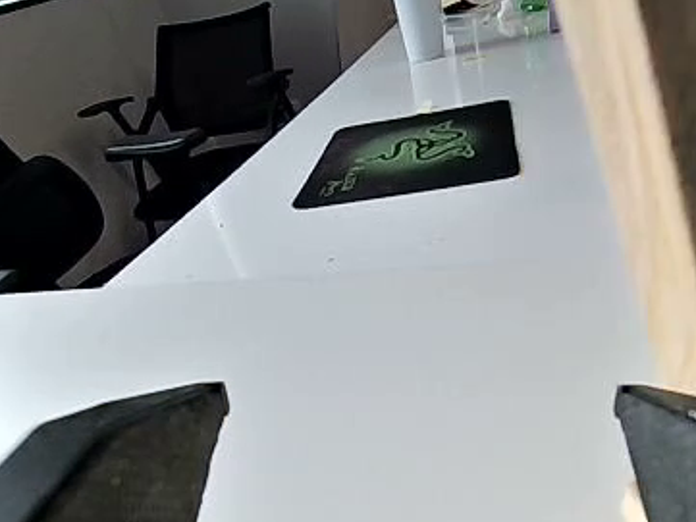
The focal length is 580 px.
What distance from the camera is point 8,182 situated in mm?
1484

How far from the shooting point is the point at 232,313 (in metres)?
0.477

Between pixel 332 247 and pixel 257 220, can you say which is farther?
pixel 257 220

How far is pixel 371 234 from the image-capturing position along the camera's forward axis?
0.550 meters

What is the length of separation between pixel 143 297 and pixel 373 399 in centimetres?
28.5

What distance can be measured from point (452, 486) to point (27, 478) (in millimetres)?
233

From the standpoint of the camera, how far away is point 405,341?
1.249 feet

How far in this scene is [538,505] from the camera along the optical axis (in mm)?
239

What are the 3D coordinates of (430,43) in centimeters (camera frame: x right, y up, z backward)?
(16.0, 40.1, -117.3)

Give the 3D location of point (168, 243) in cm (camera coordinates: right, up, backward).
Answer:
(-18.7, 1.5, -65.5)

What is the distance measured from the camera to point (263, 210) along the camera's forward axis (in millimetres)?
670

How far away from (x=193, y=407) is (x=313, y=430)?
0.819ft

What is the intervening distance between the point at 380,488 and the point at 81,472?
0.766 feet

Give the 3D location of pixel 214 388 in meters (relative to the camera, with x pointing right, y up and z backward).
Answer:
(-0.022, -0.021, -0.096)

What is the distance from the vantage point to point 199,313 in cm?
49.1

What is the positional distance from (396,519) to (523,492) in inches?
2.38

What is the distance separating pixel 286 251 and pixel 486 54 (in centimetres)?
71.2

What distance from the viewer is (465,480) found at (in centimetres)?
26.4

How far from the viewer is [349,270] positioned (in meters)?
0.495
